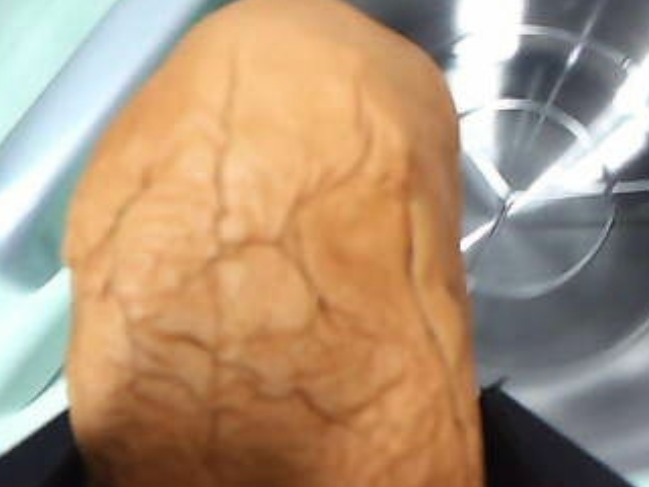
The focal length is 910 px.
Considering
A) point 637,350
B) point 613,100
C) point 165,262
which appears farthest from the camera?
point 613,100

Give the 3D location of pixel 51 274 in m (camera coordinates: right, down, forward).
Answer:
(-0.086, 0.010, 0.284)

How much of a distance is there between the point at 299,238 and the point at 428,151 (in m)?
0.019

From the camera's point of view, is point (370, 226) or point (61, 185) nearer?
point (370, 226)

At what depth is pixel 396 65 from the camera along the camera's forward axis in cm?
10.6

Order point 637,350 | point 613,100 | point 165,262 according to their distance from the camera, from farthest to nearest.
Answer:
point 613,100, point 637,350, point 165,262

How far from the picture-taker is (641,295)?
26.1 cm

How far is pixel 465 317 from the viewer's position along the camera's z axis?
0.103m

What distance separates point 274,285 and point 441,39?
0.610ft

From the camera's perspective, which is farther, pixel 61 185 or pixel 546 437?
pixel 61 185

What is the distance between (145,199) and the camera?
98 millimetres

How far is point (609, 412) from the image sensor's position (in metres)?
0.232

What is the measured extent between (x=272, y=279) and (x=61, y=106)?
17.7 cm

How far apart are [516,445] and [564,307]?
0.171 metres

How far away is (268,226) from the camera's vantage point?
9.6 cm

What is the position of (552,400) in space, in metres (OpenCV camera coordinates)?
(0.058, 0.040, 0.240)

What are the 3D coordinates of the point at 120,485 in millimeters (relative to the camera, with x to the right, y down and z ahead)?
(-22, 26, 100)

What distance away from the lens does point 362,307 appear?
9.7 cm

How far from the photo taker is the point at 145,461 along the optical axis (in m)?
0.098

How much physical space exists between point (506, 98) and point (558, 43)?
0.023 meters

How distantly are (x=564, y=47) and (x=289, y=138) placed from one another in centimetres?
19.0

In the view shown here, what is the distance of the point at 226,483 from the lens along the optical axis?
0.318ft

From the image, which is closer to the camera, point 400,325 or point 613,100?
point 400,325
